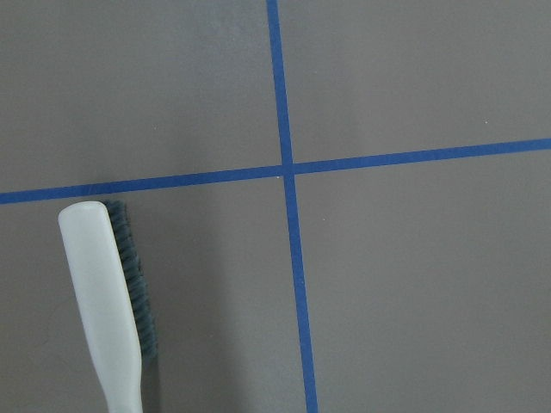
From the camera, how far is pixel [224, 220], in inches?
Pixel [224, 220] lies at roughly 14.0 inches from the camera.
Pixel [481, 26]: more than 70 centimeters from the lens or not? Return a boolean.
False
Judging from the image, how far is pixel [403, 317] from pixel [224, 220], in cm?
Measured in 3D, the distance from pixel [403, 317] to pixel [224, 220] is 18.2 centimeters.
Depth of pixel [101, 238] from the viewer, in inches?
Pixel [101, 238] sits 11.9 inches from the camera.
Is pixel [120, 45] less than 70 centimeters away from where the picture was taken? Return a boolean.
True
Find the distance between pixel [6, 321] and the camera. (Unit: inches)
Relative to the camera, pixel [6, 321] sits at a depth of 13.8 inches.
